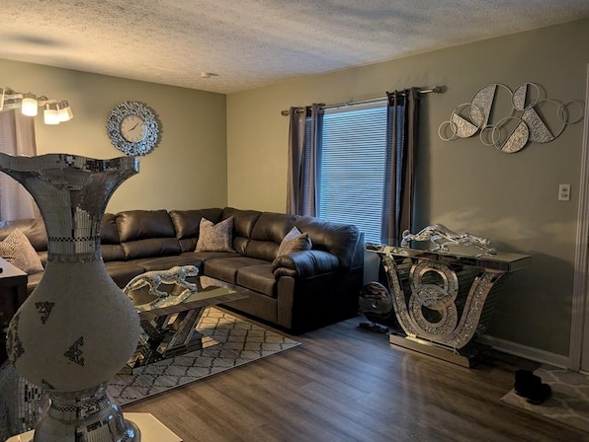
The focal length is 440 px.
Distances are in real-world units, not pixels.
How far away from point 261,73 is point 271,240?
6.09 ft

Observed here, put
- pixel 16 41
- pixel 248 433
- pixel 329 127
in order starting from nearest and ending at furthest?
1. pixel 248 433
2. pixel 16 41
3. pixel 329 127

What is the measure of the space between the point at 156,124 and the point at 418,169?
333 cm

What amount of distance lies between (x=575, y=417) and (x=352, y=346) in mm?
1578

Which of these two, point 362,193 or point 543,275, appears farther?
point 362,193

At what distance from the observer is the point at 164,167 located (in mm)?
5635

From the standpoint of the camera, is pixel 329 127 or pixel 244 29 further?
pixel 329 127

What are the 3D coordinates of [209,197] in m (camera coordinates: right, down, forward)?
(-1.20, -0.32, 6.14)

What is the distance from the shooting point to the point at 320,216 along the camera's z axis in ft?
16.4

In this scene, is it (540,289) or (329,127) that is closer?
(540,289)

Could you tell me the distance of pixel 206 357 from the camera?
3.30 meters

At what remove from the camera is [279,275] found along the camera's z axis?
12.7 feet

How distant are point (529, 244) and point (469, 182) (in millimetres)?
689

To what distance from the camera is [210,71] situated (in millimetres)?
4785

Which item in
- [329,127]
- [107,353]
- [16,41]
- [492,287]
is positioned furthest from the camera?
[329,127]

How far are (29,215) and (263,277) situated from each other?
260cm

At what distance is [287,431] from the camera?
234cm

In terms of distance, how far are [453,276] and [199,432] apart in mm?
1999

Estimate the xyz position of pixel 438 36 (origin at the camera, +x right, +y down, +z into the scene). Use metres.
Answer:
(1.15, -1.47, 3.47)

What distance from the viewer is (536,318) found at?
10.8 ft

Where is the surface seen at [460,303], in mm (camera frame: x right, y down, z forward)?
(1226, 611, 3208)

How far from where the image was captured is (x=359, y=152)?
15.0ft

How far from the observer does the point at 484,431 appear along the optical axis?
2.33 m
